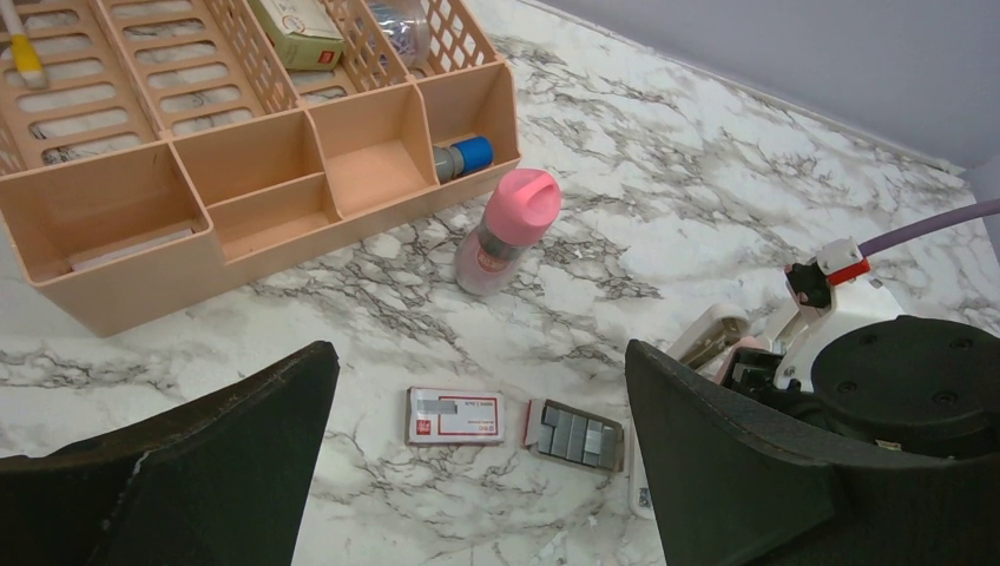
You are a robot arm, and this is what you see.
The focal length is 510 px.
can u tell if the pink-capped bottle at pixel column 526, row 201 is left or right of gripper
Right
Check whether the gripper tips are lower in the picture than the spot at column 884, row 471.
No
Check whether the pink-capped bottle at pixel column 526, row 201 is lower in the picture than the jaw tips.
No
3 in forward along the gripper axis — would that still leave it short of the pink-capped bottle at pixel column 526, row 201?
Yes
